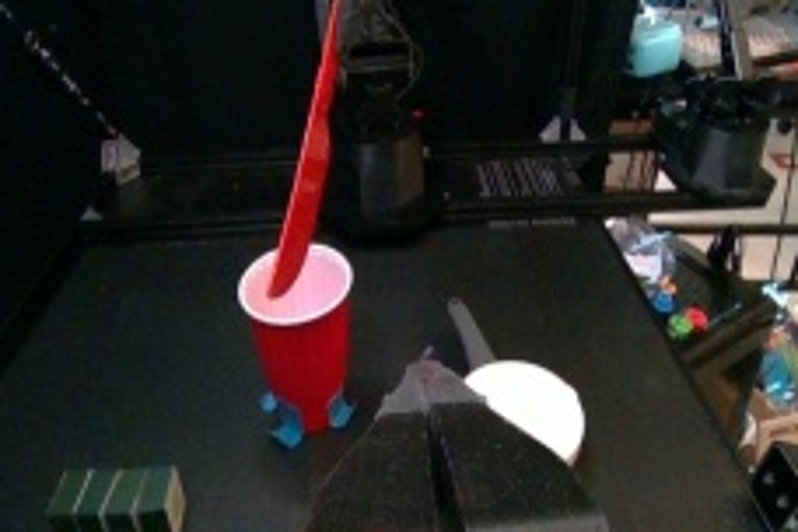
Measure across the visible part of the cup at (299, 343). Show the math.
Real span ≈ 7.3 cm
Edges: (261, 353), (349, 330)
Span in the image = √((349 - 261)² + (353 - 330)²) = 91 px
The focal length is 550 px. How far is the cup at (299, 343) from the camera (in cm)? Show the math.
Distance from the camera = focal length × real span / span in the image = 550 × 7.3 / 91 = 44.1 cm
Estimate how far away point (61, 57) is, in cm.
69.1
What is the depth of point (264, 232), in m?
0.705
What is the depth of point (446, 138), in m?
0.866
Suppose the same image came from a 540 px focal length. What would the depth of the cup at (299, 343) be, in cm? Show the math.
Distance from the camera = focal length × real span / span in the image = 540 × 7.3 / 91 = 43.3 cm
